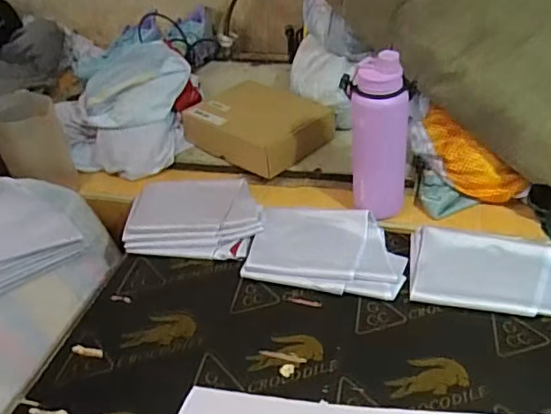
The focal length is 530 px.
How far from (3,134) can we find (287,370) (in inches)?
26.55

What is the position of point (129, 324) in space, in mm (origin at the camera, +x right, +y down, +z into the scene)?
(-222, 178, 829)

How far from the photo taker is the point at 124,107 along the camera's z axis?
1.155 metres

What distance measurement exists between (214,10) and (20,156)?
795mm

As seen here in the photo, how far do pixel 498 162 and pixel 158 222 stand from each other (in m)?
0.605

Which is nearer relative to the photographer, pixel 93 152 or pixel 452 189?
pixel 452 189

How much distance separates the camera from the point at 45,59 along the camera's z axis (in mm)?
1551

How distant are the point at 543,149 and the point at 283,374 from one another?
1.737 ft

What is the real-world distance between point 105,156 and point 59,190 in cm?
12.5

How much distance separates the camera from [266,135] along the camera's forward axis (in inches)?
40.19

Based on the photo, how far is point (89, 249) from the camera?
99.1 centimetres

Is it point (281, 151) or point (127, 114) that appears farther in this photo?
point (127, 114)

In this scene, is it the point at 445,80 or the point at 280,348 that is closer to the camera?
the point at 280,348

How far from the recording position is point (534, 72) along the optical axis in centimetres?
81.8

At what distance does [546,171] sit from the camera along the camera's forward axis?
83.2 cm

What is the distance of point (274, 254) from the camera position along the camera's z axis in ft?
2.973

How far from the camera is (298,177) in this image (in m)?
1.050

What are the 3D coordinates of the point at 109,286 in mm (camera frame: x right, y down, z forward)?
(-274, 130, 897)

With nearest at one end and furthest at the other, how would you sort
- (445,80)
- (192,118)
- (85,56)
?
(445,80), (192,118), (85,56)

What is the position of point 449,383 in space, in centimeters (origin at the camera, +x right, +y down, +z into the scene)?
(22.9, 23.1, 69.7)

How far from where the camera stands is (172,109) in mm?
1184

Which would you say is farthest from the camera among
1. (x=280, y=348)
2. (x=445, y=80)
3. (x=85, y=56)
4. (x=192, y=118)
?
(x=85, y=56)

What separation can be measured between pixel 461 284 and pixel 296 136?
439mm
